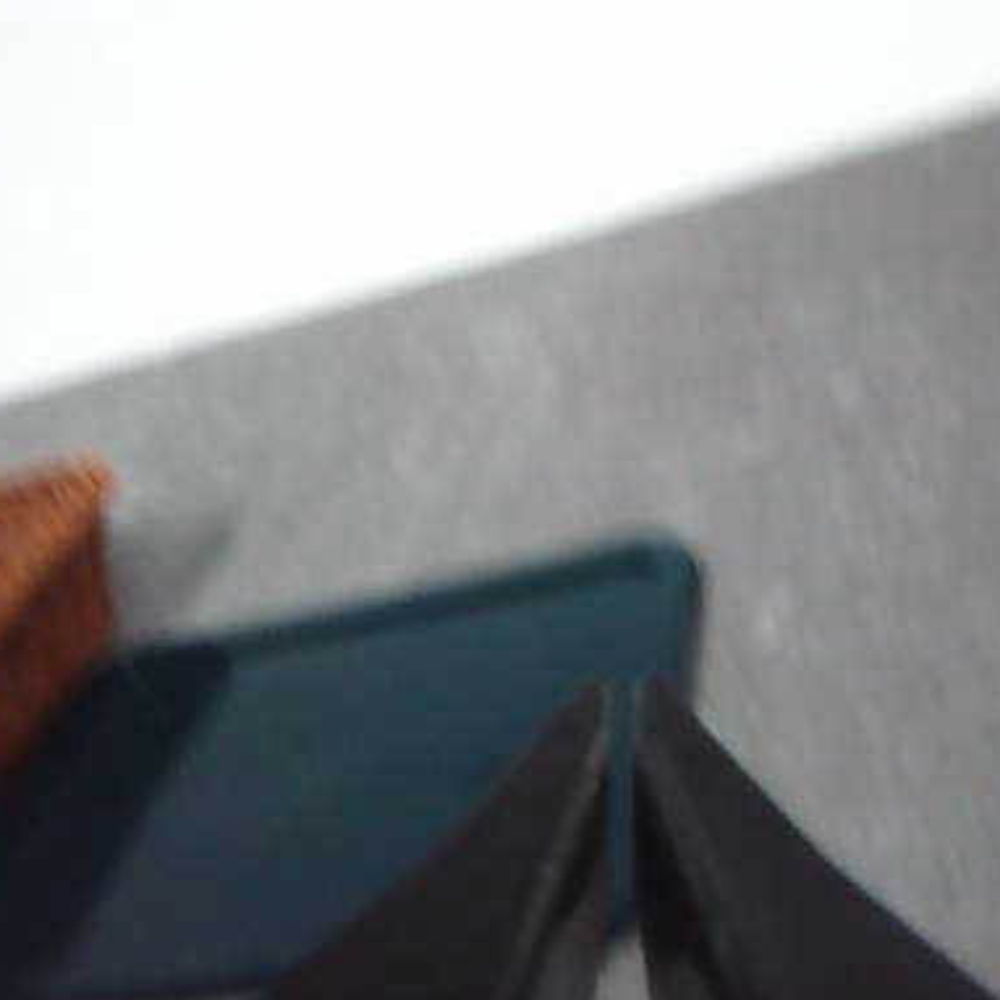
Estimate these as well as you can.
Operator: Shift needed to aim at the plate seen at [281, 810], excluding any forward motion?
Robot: Left: 11 cm, down: 17 cm.
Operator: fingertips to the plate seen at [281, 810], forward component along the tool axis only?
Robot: 20 cm.
